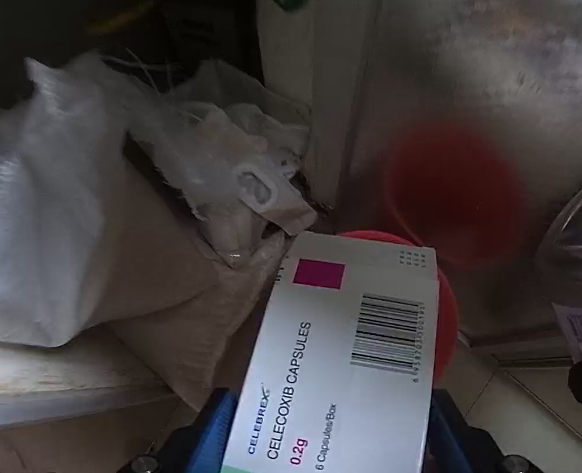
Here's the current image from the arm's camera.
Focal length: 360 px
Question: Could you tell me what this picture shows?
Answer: A gripper holds a white printed carton in front of a round red object, with crumpled plastic bags to the left and a shiny metallic surface behind.

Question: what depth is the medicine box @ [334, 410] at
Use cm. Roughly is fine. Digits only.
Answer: 9

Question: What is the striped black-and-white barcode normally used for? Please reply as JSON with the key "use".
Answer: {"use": "being scanned to identify a product"}

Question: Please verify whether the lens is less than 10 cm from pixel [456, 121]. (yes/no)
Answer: No

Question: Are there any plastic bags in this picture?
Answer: Yes, there are crumpled whitish plastic bags on the left side.

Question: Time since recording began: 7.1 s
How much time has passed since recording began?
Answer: 7.1 seconds have passed since recording began.

